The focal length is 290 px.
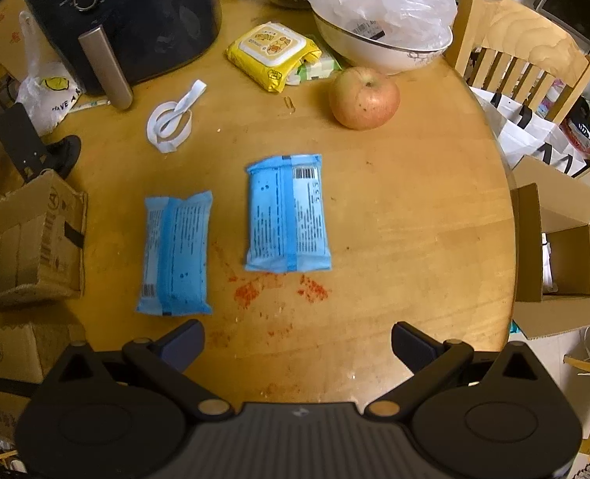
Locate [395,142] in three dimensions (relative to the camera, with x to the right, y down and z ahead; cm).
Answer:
(12.1, -11.8, 32.5)

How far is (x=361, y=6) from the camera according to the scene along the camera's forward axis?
214 mm

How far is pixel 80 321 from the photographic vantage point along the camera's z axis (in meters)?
0.266

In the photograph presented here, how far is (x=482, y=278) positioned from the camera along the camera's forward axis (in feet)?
0.912

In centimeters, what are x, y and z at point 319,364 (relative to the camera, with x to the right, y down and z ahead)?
(2.3, 11.8, 25.7)

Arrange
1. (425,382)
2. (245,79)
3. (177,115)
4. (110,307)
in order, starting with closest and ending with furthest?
1. (425,382)
2. (110,307)
3. (177,115)
4. (245,79)

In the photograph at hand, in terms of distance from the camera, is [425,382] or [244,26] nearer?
[425,382]

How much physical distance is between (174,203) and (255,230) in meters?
0.096

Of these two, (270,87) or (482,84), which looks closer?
(270,87)

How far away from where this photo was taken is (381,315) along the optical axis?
0.270 metres

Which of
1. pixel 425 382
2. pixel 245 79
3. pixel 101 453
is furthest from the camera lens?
pixel 245 79

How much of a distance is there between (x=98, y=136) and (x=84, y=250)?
0.177 meters

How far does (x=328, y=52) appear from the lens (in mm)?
356

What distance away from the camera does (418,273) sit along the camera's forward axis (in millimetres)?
281

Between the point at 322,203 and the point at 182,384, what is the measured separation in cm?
24.2

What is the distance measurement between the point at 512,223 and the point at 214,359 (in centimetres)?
38.5

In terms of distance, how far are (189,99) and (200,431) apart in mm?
364

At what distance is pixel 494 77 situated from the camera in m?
0.418

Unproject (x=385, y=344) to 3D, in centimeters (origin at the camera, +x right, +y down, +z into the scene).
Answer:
(8.8, 10.2, 26.2)

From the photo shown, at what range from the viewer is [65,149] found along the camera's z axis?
0.331 meters

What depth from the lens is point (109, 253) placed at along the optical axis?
29.0 cm

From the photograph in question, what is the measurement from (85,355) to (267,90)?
37.0cm

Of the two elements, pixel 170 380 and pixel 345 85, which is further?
pixel 345 85
